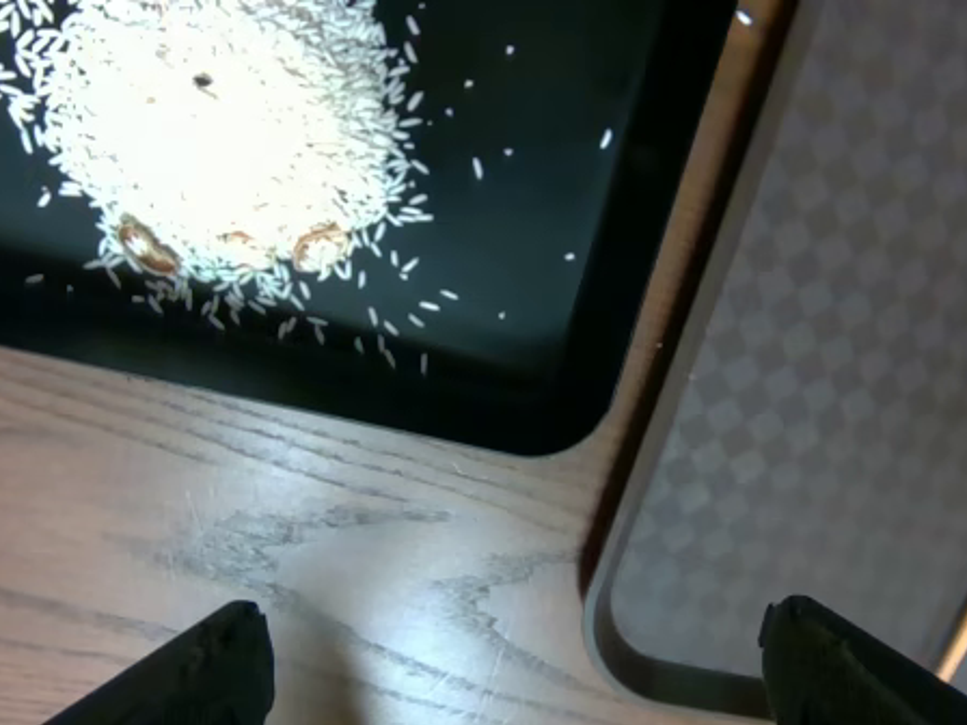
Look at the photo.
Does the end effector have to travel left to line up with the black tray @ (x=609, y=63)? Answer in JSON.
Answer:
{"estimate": false}
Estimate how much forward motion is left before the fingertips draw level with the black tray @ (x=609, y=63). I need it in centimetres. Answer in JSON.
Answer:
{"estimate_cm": 18.5}
